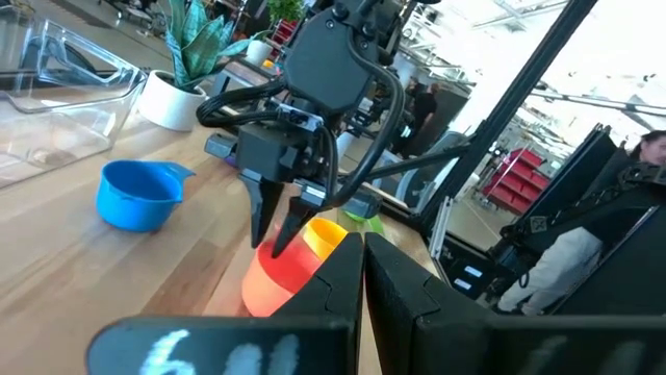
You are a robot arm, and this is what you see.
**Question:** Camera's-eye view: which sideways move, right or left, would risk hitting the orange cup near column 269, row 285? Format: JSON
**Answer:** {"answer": "left"}

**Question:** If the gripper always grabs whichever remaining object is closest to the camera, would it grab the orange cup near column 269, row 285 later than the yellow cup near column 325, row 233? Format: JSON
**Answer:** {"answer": "no"}

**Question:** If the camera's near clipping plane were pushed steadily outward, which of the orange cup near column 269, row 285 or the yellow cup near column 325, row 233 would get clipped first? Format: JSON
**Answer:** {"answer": "the orange cup"}

